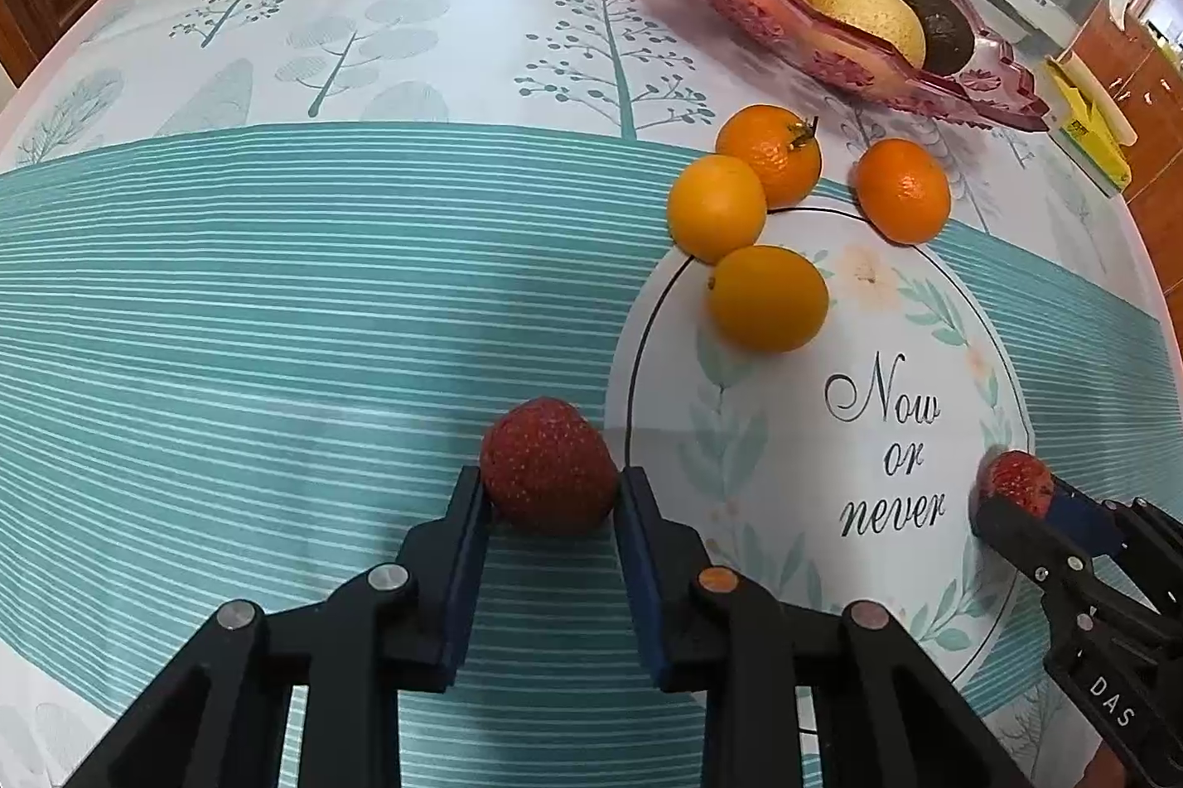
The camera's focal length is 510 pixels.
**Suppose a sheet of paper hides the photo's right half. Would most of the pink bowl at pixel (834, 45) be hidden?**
yes

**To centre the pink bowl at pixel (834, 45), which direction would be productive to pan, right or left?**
right

